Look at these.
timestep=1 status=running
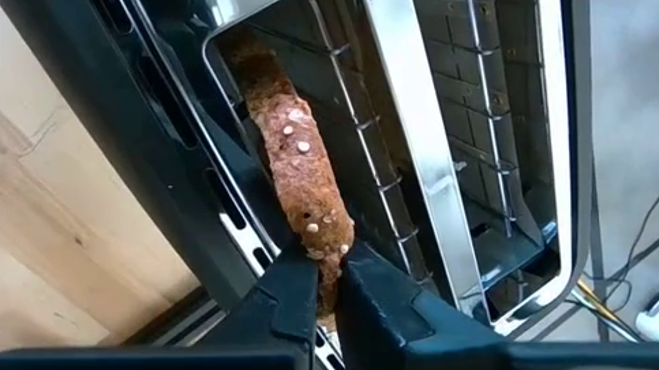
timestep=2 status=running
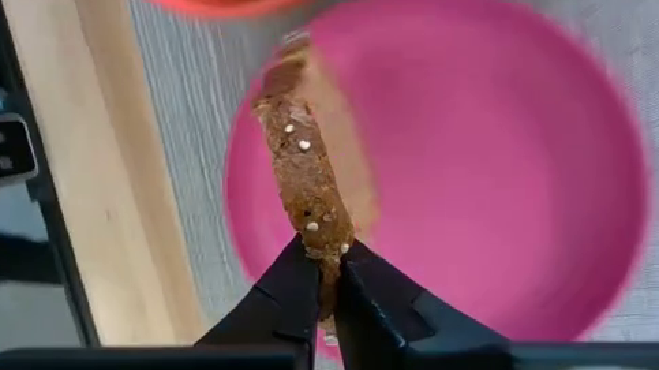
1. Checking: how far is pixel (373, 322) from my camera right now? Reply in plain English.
2.8 inches.
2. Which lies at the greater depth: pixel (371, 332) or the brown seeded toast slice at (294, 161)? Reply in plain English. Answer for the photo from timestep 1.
The brown seeded toast slice at (294, 161) is deeper.
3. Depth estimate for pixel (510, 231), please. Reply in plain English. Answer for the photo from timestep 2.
That's 9.2 inches.
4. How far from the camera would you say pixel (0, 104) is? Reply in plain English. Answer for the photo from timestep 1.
Around 8.9 inches.
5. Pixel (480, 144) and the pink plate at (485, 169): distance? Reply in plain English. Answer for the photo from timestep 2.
Approximately 0.5 inches.
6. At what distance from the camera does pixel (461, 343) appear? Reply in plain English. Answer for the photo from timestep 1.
Somewhere near 2.4 inches.
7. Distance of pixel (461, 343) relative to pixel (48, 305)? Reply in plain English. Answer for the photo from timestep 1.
About 12.0 inches, straight-line.
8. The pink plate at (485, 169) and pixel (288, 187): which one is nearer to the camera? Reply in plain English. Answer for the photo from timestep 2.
pixel (288, 187)
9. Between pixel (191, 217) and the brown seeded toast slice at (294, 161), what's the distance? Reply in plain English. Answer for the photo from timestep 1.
Estimated: 1.4 inches.
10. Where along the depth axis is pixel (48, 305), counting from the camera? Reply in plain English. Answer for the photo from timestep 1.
Roughly 11.0 inches from the viewpoint.
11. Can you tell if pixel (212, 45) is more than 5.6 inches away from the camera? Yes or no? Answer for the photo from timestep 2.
Yes
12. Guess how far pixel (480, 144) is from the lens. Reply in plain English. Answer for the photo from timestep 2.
Its depth is about 9.0 inches.
